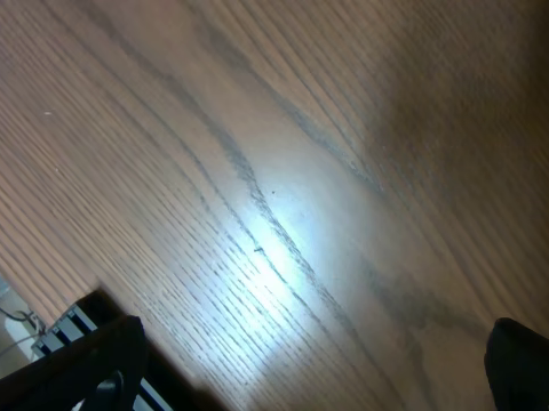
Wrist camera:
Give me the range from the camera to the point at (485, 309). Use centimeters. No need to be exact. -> 21 cm
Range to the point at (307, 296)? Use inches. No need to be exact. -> 10 in
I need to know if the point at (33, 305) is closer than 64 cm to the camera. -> yes
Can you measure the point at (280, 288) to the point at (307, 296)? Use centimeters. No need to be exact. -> 2 cm
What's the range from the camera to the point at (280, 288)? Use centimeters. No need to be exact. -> 25 cm
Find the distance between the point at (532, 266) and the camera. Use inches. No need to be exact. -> 8 in
